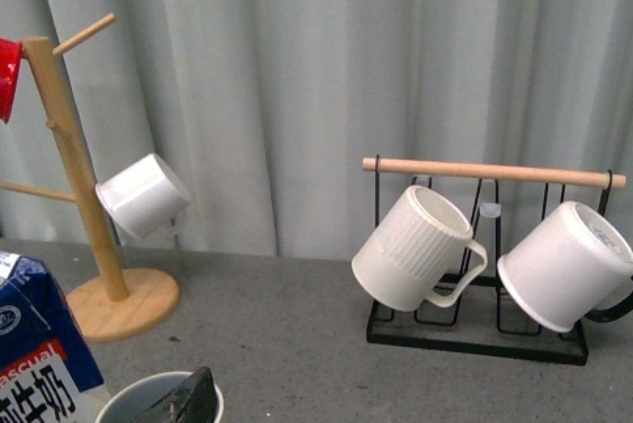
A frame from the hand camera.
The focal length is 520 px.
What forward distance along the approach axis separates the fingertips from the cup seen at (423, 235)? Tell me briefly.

About 33.3 centimetres.

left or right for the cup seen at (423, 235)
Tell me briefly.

Hmm, right.

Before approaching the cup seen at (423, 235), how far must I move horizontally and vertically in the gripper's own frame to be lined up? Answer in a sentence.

It's 3.2 centimetres to the right and 13.7 centimetres down.

